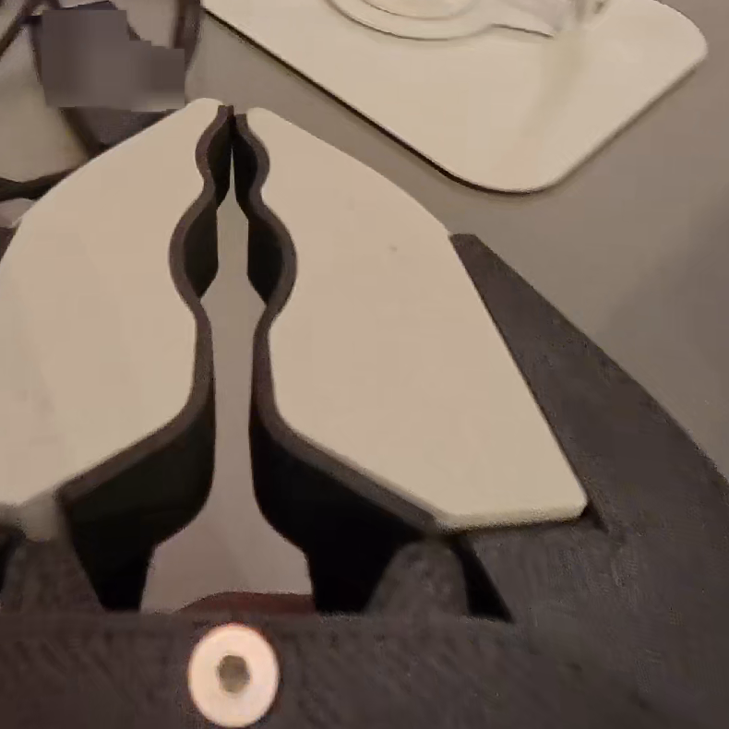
Estimate the true distance between the spot at pixel column 563, row 469 and the spot at pixel column 218, row 290.
Answer: 16.9 cm
What's the range from the camera to the spot at pixel column 218, row 290?
Answer: 23.0 cm
Estimate how far from the lens the spot at pixel column 237, row 510 is.
Answer: 20.0 cm
Is the spot at pixel column 337, row 81 further away from the camera than the spot at pixel column 481, row 589? Return a boolean.
Answer: true
need distance the spot at pixel column 237, row 510 to the spot at pixel column 481, row 589
Answer: 13.8 cm
i need the depth for the spot at pixel column 563, row 469
Answer: 7.8 cm
